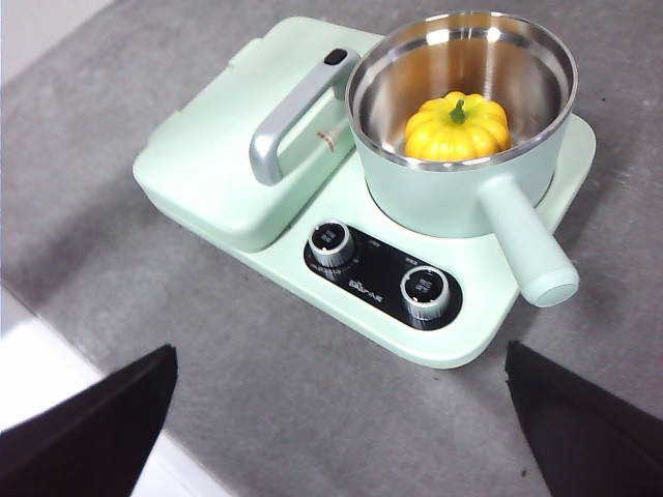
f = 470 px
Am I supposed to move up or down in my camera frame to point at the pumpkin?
up

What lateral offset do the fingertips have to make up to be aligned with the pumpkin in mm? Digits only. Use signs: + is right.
87

